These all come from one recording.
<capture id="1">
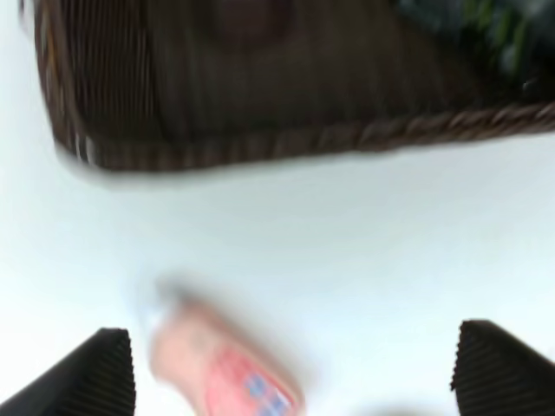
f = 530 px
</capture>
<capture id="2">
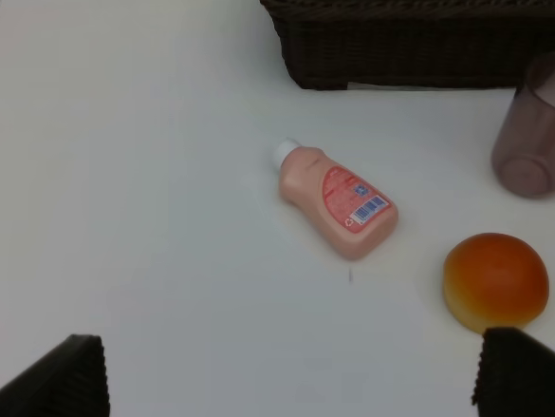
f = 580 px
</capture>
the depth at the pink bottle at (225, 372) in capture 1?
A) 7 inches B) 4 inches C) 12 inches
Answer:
C)
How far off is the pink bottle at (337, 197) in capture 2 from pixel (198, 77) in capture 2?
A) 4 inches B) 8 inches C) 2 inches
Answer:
B)
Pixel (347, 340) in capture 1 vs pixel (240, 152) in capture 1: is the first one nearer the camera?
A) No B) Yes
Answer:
A)
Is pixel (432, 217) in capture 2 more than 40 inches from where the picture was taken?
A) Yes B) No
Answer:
B)
